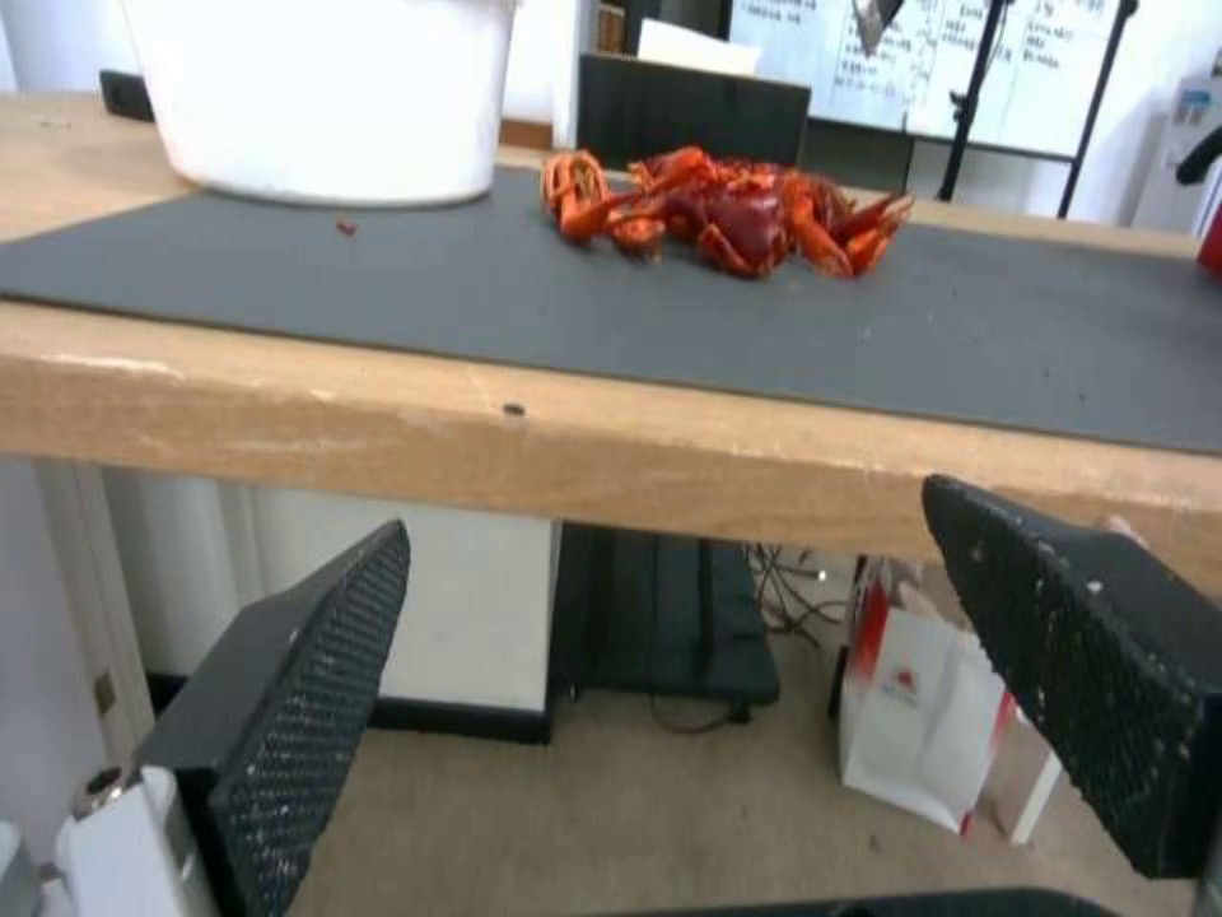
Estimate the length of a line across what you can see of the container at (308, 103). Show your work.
Physical span: about 18.0 cm
Edges: (152, 103), (500, 103)
Span in the image = 500 - 152 = 348 px
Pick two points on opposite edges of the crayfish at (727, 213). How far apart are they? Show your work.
Physical span: about 20.2 cm
Edges: (543, 177), (887, 245)
Span in the image = sqrt((887 - 543)^2 + (245 - 177)^2) = 351 px
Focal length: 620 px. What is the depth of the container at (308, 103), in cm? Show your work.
Distance from the camera = focal length * physical span / span in the image = 620 * 18.0 / 348 = 32.1 cm
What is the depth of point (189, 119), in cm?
30.8
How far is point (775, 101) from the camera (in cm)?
60.9
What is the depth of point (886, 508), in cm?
16.7
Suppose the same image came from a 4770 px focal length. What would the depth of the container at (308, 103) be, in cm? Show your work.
Distance from the camera = focal length * physical span / span in the image = 4770 * 18.0 / 348 = 246.7 cm
